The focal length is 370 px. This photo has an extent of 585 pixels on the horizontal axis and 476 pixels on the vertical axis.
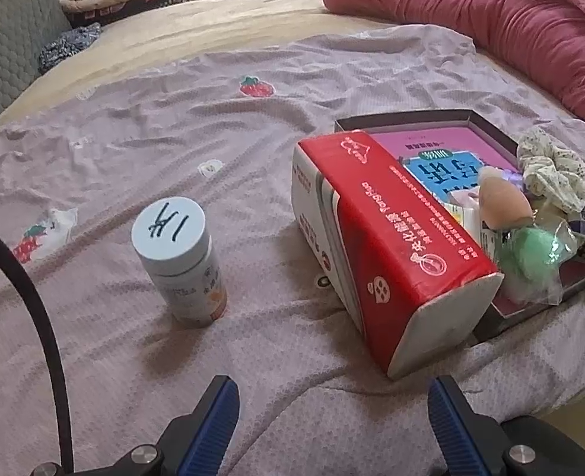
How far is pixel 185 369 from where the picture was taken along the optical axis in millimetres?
248

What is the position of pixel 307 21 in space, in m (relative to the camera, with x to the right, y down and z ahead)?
(0.025, -0.682, 0.998)

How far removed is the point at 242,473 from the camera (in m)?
0.20

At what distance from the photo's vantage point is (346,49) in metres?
0.72

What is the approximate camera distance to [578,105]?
0.57m

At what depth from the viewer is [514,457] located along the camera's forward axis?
0.195 ft

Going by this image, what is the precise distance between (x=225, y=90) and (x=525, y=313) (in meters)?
0.55

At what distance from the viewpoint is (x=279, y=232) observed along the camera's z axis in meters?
0.34

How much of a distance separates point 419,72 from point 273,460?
684 mm

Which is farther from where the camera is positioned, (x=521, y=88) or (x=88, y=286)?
(x=521, y=88)

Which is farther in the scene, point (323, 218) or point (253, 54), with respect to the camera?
point (253, 54)

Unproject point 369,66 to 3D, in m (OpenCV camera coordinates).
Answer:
(0.139, -0.339, 0.645)

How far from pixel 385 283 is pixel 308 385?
90 millimetres

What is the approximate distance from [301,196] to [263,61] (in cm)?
48.9

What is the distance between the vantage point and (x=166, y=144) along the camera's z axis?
47.5cm

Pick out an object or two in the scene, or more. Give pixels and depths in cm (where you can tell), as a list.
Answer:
- red tissue pack (388,237): 21.3 cm
- floral scrunchie (555,166)
- orange makeup sponge (504,204): 24.3 cm
- white-capped bottle (181,261): 21.1 cm

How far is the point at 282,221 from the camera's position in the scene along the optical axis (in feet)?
1.16

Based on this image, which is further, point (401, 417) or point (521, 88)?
point (521, 88)
